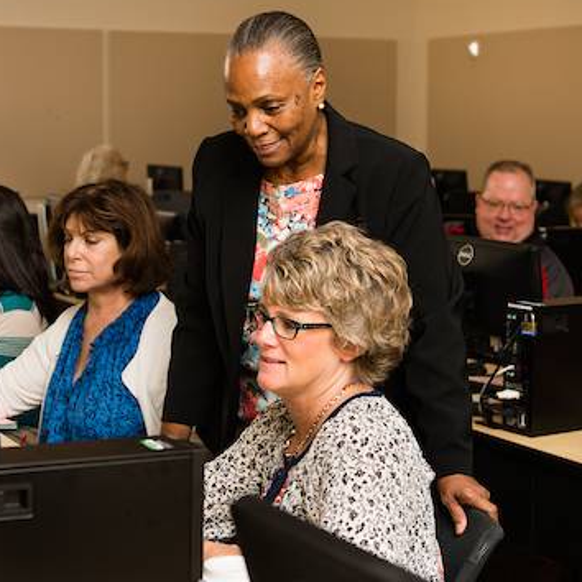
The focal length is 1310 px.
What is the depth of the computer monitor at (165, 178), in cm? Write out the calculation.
Edge pixels: (146, 176), (183, 176)
Physical size ≈ 25.6 cm
Size in pixels = 183 - 146 = 37 px
Depth = focal length · physical size / size in pixels = 1310 · 25.6 / 37 = 906.4 cm
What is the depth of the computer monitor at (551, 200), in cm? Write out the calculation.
Edge pixels: (554, 179), (554, 226)
Physical size ≈ 30.7 cm
Size in pixels = 226 - 179 = 47 px
Depth = focal length · physical size / size in pixels = 1310 · 30.7 / 47 = 855.7 cm
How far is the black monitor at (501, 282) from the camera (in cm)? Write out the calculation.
Edge pixels: (486, 239), (486, 339)
Physical size ≈ 29.3 cm
Size in pixels = 339 - 239 = 100 px
Depth = focal length · physical size / size in pixels = 1310 · 29.3 / 100 = 383.8 cm
